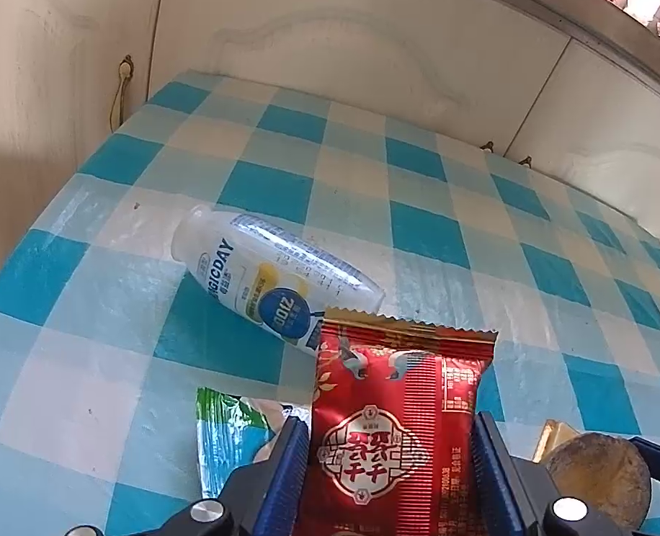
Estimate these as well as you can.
Point (75, 425) sits 14.2 centimeters from the camera.
The real-world distance between point (151, 416) and point (75, 425) is approximately 3.2 centimeters.
Between point (104, 320) and point (466, 411), the nearer to the camera turns out to be point (466, 411).
distance from point (171, 58) to point (104, 320) is roughly 33.0 centimeters
Point (171, 58) has a depth from the camera of 40.0 centimeters.
Point (475, 305) and point (474, 384) differ in depth, and the closer of them is point (474, 384).
Looking through the camera, point (151, 416) is about 15.5 centimeters away.
